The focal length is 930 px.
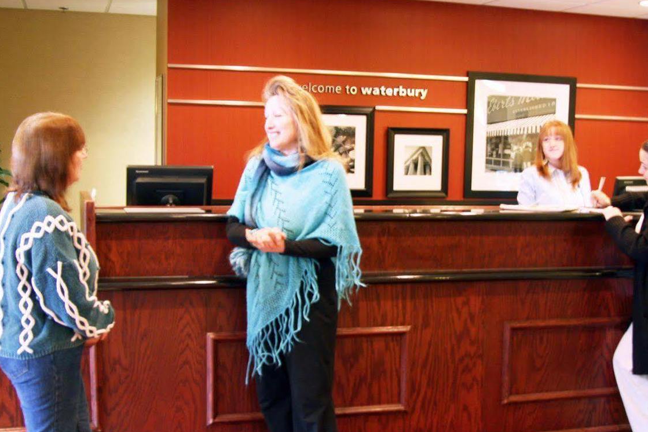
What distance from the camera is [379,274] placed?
12.5 feet

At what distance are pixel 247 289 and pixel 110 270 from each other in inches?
21.8

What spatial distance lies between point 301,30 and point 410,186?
53.1 inches

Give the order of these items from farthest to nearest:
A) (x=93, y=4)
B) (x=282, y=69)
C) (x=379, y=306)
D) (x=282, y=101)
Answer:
1. (x=93, y=4)
2. (x=282, y=69)
3. (x=379, y=306)
4. (x=282, y=101)

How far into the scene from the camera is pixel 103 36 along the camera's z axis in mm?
8521

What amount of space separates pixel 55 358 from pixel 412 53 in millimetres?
4436

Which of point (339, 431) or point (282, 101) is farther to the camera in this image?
point (339, 431)

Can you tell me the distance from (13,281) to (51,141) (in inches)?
17.0

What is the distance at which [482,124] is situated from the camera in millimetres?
6933

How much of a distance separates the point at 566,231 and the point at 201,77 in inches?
124

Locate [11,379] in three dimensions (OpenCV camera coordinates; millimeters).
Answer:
(-955, 501, 2912)

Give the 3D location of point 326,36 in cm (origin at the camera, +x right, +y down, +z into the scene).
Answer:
(3, -126, 660)

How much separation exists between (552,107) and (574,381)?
3.43 m

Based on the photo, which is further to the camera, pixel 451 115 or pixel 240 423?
pixel 451 115

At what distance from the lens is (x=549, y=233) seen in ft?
13.3

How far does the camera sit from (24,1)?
7.88 metres

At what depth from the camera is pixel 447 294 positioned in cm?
391

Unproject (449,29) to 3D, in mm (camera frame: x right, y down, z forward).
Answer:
(928, -1375, 6852)

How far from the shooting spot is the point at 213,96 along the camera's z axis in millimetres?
6423

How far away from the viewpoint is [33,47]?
8378 millimetres

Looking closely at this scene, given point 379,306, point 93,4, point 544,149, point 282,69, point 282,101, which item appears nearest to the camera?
point 282,101

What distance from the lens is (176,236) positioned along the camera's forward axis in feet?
12.0
